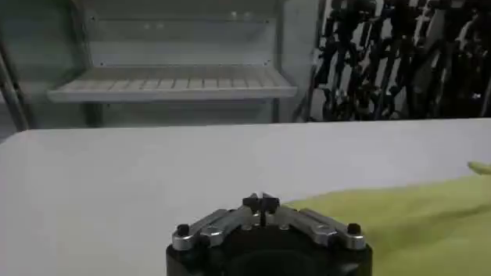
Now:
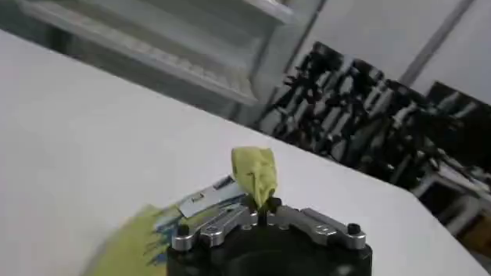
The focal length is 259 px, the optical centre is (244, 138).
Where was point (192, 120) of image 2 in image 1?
[247, 142]
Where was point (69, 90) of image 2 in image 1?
[112, 165]
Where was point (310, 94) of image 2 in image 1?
[347, 56]
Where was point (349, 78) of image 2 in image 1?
[387, 19]
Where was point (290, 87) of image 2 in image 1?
[323, 59]
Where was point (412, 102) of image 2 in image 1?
[475, 11]
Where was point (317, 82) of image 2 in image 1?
[352, 40]
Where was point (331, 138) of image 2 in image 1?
[388, 92]
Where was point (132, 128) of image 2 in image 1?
[190, 180]
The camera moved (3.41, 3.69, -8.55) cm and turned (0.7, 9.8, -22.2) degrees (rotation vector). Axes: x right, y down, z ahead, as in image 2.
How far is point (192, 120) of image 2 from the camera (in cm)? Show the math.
In image 1: (247, 142)
Lens distortion: small
Corrected for the turn = (247, 142) rotated by (-0.7, -9.8, 22.2) degrees = (201, 137)
Disparity in y = 137 − 120 = 17 px
Pixels from centre = 137 − 138 = -1 px
Depth = (focal length × move down − pixels from centre × move ahead) / disparity = (259 × 3.69 − (-1) × (-8.55)) / 17 = (955.71 − 8.55) / 17 = 947.16 / 17 = 55.7 cm
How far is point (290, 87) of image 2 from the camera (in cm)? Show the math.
In image 1: (323, 59)
Lens distortion: small
Corrected for the turn = (323, 59) rotated by (-0.7, -9.8, 22.2) degrees = (299, 92)
Disparity in x = 299 − 290 = 9 px, too small to triangulate
Depth by eye ≈ 137.1 cm
